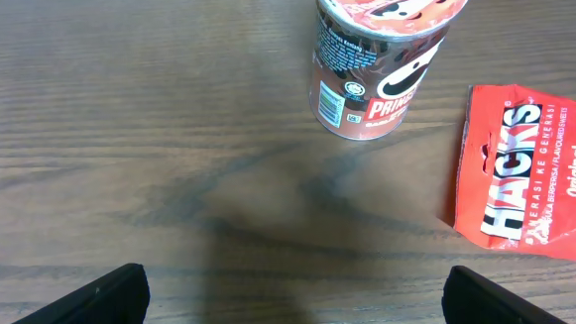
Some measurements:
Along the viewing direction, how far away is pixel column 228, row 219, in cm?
20.0 cm, roughly.

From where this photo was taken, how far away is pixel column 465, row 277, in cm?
It's roughly 8.2 cm from the lens.

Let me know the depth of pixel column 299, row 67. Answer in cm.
Estimated at 23.9 cm.

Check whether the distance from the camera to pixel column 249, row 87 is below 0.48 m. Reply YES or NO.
YES

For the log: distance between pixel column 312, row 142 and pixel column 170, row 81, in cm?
Around 11.6 cm.

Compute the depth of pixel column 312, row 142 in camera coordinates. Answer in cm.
Somewhere near 21.7 cm.

